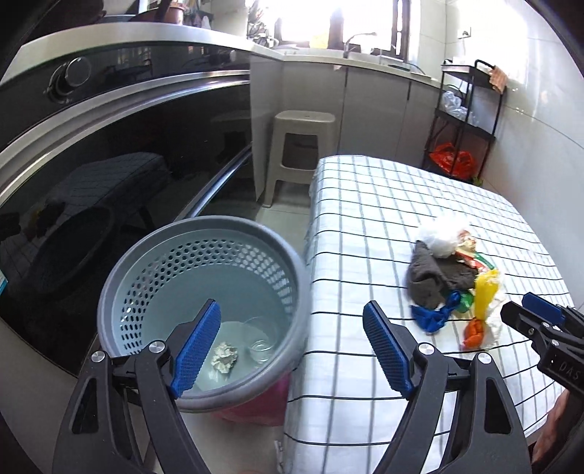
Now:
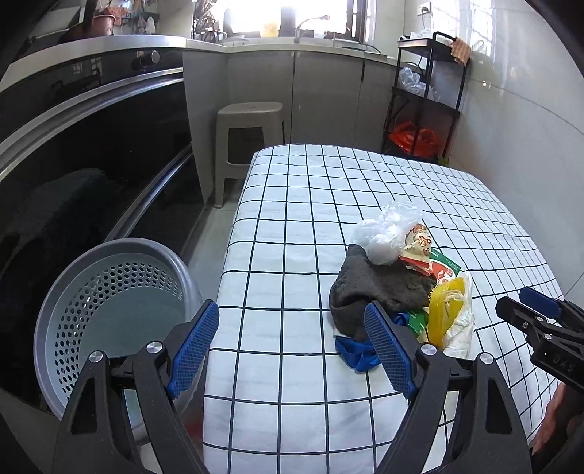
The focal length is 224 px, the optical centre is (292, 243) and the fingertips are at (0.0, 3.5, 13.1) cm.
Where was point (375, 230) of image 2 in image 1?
[436, 231]
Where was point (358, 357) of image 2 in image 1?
[429, 321]
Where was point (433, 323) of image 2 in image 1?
[479, 300]
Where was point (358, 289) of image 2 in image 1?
[430, 269]
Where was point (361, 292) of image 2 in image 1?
[432, 272]
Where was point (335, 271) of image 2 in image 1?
[406, 260]
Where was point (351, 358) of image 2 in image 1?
[423, 322]
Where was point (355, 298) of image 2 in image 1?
[428, 275]
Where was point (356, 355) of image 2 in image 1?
[427, 319]
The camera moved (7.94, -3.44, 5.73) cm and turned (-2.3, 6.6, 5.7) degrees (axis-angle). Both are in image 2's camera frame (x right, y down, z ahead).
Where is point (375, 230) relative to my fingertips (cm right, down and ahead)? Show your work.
Same point in image 1: (436, 231)
Lens distortion: too large to triangulate
Depth by eye ≈ 23.5 cm
Right of the camera ≈ 9.1 cm
Down from the camera ≈ -1.4 cm
From the fingertips = (right, down, depth) - fingertips = (9.1, -1.4, 23.5) - (0.0, 3.5, 13.1) = (9.1, -4.9, 10.4) cm
Between the fingers? no
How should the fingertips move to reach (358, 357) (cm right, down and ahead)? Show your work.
Same point in image 1: (429, 321)
Lens distortion: large, but it has little effect on this depth
Without the rotation = (429, 321) rotated by (2.3, -6.6, -5.7) degrees = (400, 295)
Disparity in y = 295 - 357 = -62 px
Pixels from centre = 295 - 243 = 52 px
Depth = (focal length * move down - pixels from centre * move ahead) / disparity = (224 * (-3.44) - 52 * 5.73) / (-62) = (-770.56 - 297.96) / (-62) = -1068.52 / (-62) = 17.2 cm
Right of the camera ≈ 5.9 cm
Down from the camera ≈ 10.0 cm
From the fingertips = (right, down, depth) - fingertips = (5.9, 10.0, 17.2) - (0.0, 3.5, 13.1) = (5.9, 6.5, 4.1) cm
Between the fingers? no
